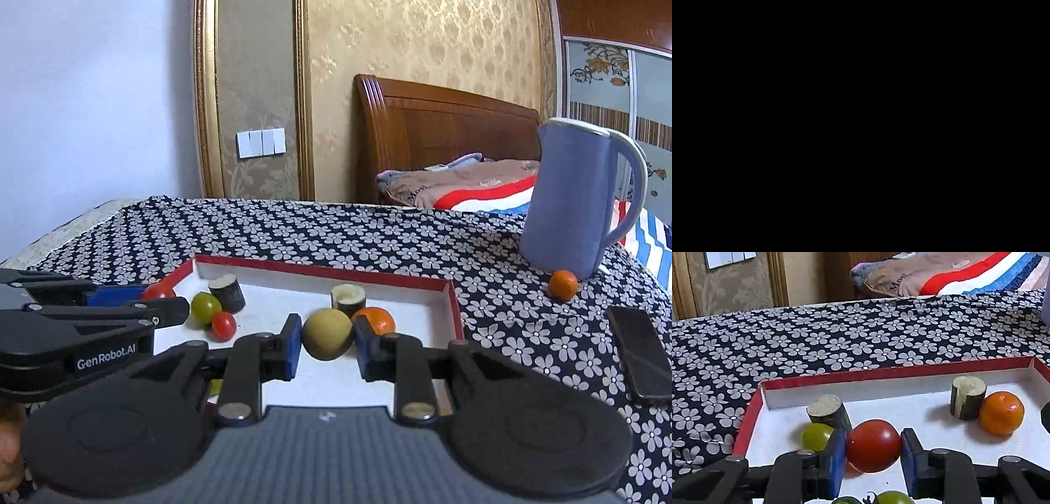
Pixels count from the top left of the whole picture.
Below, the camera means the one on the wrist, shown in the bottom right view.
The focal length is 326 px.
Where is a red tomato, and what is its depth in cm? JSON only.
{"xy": [874, 446], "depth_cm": 14.1}
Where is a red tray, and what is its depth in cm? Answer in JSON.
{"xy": [898, 371], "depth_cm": 34.1}
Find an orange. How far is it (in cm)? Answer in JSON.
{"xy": [1002, 413], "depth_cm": 28.0}
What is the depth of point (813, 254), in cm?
121.6
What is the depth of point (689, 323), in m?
0.592
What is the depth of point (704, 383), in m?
0.394
